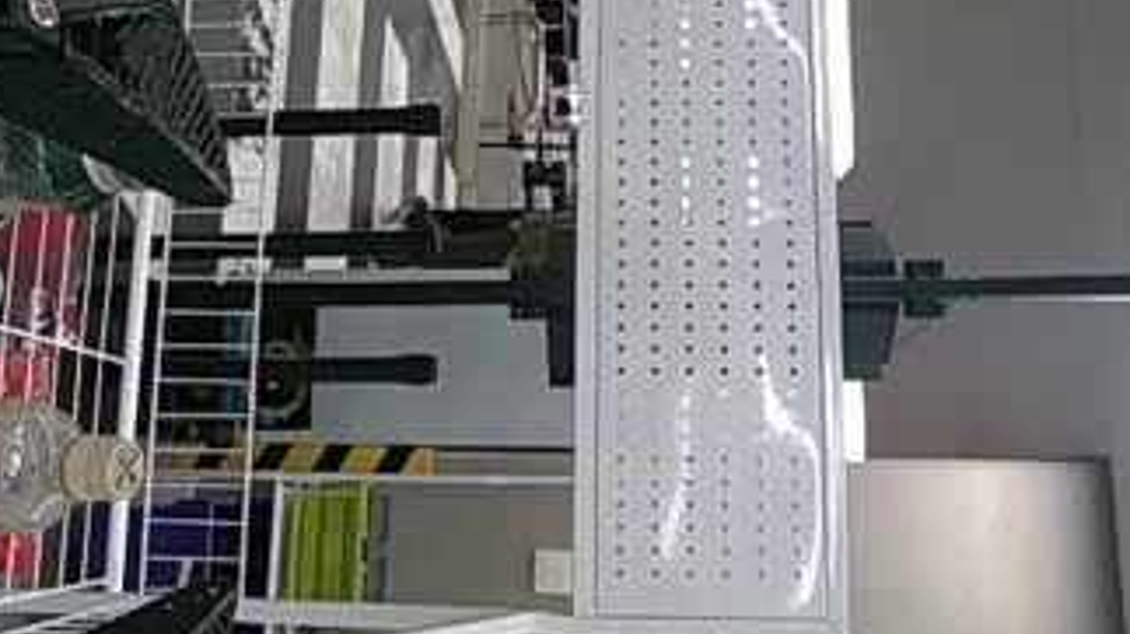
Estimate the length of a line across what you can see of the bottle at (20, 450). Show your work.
Actual span ≈ 5.8 cm
Opposite edges: (20, 404), (20, 530)
Span in the image = 530 - 404 = 126 px
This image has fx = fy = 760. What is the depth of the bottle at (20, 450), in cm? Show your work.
Depth = focal length × actual span / span in the image = 760 × 5.8 / 126 = 35.0 cm
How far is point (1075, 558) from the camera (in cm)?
202.4
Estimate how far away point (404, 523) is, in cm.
222.9
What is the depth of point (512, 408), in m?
2.29
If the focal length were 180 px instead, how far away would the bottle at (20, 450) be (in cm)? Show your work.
Depth = focal length × actual span / span in the image = 180 × 5.8 / 126 = 8.3 cm
